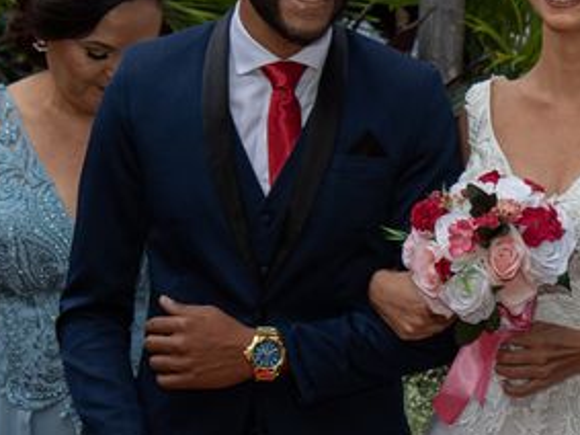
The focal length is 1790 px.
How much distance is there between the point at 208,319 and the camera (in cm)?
331

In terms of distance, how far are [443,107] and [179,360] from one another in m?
0.77

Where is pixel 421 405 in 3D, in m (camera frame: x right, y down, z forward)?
(0.56, 0.81, 7.68)

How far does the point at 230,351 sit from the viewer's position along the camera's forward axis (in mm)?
3317

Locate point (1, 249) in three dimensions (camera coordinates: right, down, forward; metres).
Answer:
(-0.64, 0.07, 4.06)

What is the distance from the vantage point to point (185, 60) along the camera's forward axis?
354cm

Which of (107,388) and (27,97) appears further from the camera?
(27,97)

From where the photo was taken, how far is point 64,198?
13.5ft

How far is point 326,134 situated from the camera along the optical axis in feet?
11.3

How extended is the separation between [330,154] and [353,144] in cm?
6

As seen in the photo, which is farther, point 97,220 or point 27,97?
point 27,97

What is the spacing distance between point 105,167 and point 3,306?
76cm

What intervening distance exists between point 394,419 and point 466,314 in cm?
36

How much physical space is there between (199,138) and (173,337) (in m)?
0.40

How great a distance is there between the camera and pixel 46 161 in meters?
4.15

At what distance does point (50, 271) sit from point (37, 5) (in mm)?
599

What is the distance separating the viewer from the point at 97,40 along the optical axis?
13.3 ft

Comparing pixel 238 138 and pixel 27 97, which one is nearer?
pixel 238 138

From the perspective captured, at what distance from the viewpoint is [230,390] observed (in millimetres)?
3443

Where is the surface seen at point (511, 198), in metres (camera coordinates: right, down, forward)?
(0.43, -0.04, 3.48)

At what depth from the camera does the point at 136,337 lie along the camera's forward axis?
4125 millimetres
